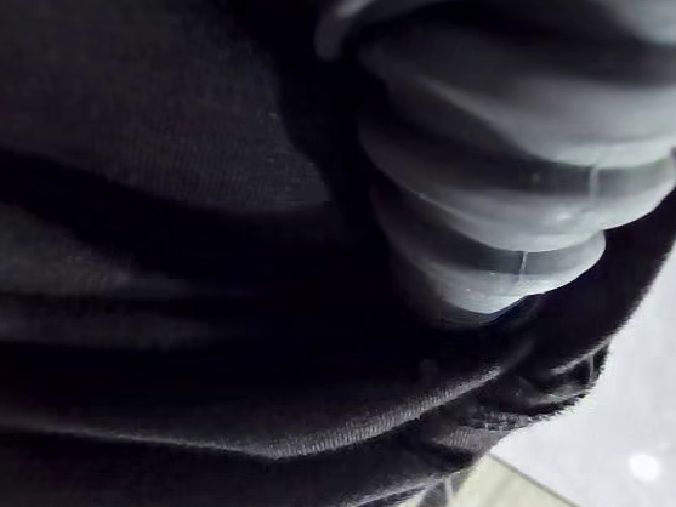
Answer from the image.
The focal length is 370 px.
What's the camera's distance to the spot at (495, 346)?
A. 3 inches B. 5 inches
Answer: A
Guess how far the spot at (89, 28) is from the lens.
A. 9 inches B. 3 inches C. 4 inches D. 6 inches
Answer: B
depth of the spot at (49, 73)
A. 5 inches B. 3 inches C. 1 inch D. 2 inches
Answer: B
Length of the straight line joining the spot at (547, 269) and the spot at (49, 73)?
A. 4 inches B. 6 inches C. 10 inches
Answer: A
